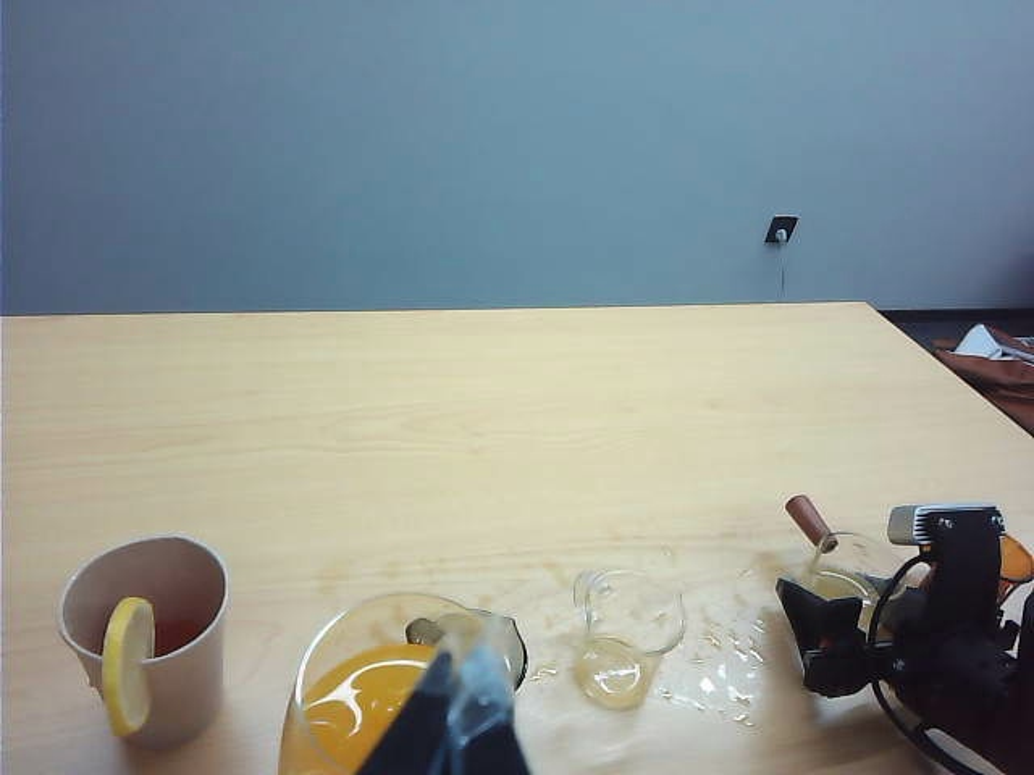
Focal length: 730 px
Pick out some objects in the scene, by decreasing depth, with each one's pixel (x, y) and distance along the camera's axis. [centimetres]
1. wall outlet: [787, 223], 227.8 cm
2. small glass cup: [844, 564], 57.2 cm
3. small glass cup: [632, 620], 49.6 cm
4. small glass cup: [369, 657], 25.2 cm

